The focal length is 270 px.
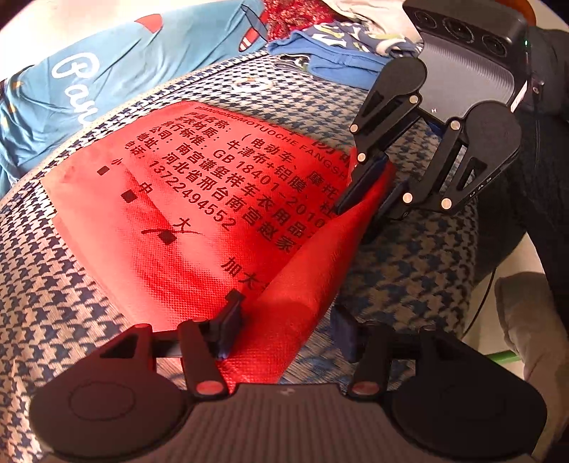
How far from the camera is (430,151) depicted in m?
0.299

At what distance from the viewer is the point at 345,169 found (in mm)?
247

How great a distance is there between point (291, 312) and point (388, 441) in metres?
0.106

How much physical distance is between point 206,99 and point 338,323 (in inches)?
15.51

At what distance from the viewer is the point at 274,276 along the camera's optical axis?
0.184 m

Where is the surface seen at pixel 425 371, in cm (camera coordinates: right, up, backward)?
(3.9, -3.3, -6.4)

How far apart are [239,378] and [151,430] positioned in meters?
0.084

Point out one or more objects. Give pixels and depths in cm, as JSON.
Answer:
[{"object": "red non-woven shopping bag", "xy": [185, 214], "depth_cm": 20.1}, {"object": "blue-and-white houndstooth cushion", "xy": [64, 292], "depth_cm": 17.2}, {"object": "blue printed shirt", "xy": [89, 82], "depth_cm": 28.0}]

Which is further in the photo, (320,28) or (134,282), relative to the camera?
(320,28)

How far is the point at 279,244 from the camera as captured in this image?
200 mm

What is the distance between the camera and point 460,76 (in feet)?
0.437

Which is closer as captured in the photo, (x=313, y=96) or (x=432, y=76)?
(x=432, y=76)

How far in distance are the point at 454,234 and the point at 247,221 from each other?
196 mm

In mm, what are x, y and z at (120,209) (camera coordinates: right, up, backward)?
(-139, 37, -189)

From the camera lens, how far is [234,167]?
23.2 cm

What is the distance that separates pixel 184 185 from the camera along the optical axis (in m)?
0.216

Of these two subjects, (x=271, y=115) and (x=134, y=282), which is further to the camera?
(x=271, y=115)

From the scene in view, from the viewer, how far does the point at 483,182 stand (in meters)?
0.134
